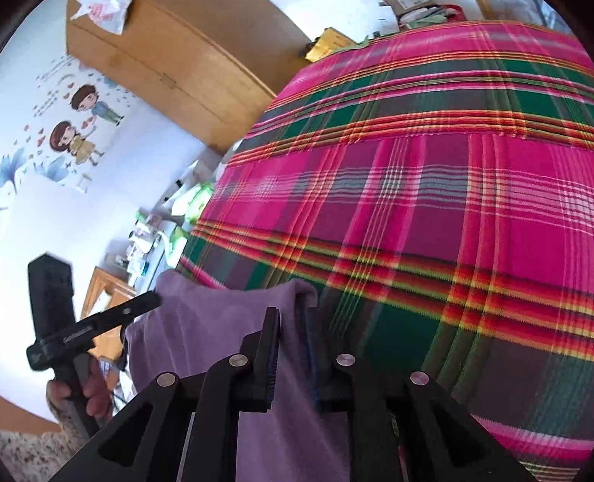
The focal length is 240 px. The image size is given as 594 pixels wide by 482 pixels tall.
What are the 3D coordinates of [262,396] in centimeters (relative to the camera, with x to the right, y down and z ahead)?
(-1.1, 4.9, 6.4)

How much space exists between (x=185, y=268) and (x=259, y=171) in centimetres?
18.1

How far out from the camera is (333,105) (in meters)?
0.262

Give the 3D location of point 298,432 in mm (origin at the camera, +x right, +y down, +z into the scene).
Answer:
(1, 100, 94)

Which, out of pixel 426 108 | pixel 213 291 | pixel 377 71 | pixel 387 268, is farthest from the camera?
pixel 377 71

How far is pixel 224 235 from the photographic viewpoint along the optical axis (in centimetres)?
28.4

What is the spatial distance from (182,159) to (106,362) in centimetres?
144.0

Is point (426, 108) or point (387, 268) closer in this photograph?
point (387, 268)

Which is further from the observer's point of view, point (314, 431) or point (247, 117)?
point (247, 117)

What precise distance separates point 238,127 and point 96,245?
1129 mm

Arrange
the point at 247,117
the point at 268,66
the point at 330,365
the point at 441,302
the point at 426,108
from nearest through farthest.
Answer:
the point at 330,365, the point at 441,302, the point at 426,108, the point at 268,66, the point at 247,117

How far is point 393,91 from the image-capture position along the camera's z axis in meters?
0.199

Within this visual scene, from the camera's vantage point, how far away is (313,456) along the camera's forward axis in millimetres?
84

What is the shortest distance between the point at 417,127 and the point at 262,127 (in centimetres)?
29.6

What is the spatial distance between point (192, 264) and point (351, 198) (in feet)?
0.805

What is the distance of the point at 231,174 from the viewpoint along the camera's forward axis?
369 millimetres

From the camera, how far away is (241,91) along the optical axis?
903mm

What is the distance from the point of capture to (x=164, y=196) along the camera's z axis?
138.5 centimetres

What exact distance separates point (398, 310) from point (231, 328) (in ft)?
0.408

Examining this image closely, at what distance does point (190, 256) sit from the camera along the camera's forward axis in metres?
0.333

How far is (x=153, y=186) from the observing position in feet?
4.337

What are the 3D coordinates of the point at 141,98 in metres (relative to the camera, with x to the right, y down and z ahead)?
(-1.004, -0.952, 1.094)

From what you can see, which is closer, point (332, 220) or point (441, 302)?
point (441, 302)
